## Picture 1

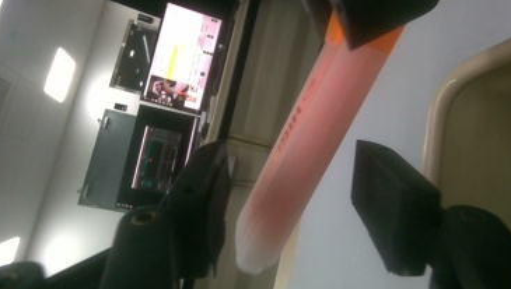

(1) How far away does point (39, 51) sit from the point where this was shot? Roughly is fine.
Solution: 326 cm.
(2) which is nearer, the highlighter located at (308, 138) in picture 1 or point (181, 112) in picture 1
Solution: The highlighter located at (308, 138) in picture 1.
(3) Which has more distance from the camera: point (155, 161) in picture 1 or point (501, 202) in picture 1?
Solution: Point (155, 161) in picture 1.
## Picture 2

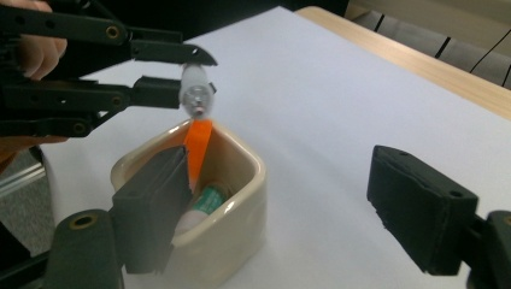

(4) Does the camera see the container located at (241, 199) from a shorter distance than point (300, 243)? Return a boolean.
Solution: True
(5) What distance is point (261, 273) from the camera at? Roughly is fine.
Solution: 23 cm.
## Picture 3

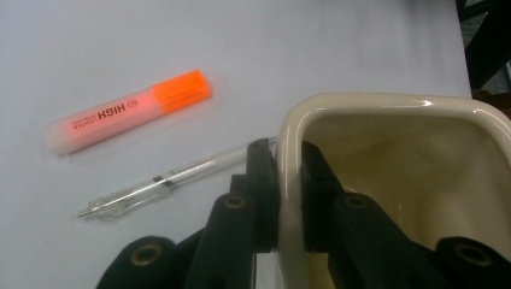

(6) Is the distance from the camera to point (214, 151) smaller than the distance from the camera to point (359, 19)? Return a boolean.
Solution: True
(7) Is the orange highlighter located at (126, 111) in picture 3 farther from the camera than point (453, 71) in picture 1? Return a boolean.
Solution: True
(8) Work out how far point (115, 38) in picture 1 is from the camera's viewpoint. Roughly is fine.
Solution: 420 cm.
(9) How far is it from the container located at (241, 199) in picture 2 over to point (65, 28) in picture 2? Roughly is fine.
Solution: 12 cm.
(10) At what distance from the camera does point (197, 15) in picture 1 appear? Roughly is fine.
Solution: 182 cm.
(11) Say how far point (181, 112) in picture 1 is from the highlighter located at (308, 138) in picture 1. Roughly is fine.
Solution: 180 cm.
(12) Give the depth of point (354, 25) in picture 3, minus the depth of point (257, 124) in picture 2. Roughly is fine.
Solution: -9 cm.
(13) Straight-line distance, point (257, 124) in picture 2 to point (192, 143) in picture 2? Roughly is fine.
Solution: 17 cm.
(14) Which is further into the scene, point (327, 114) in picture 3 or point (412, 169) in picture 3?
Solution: Point (412, 169) in picture 3.
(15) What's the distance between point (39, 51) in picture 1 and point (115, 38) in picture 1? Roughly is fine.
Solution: 112 cm.
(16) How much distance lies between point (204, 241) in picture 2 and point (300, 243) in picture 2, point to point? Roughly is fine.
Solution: 12 cm.
